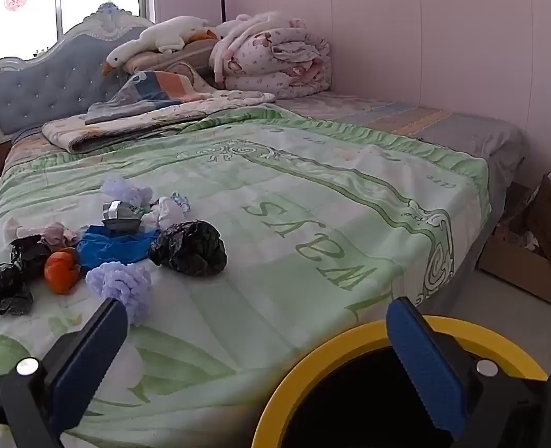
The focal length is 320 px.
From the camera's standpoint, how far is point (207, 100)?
137.5cm

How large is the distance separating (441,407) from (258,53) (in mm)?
1681

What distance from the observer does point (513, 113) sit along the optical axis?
1.121m

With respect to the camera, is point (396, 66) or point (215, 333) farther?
point (396, 66)

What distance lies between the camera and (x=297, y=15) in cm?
184.0

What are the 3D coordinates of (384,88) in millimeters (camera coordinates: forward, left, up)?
(1631, -631, 765)

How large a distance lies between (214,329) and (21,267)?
0.250 meters

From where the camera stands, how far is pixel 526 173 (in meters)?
1.169

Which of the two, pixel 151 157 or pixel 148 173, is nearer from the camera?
pixel 148 173

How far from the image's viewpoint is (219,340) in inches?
10.68

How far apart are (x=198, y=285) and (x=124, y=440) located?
18.0 centimetres

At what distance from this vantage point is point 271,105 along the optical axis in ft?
4.074

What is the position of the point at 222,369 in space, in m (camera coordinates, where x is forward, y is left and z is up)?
(0.245, 0.042, -0.122)

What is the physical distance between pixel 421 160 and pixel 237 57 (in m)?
1.310

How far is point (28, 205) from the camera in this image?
50.2 centimetres

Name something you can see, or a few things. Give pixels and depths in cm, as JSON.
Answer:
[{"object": "yellow-rimmed bin", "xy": [282, 396], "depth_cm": 22.1}]

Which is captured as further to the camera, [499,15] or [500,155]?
[499,15]

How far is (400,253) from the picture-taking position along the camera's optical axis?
0.376 meters
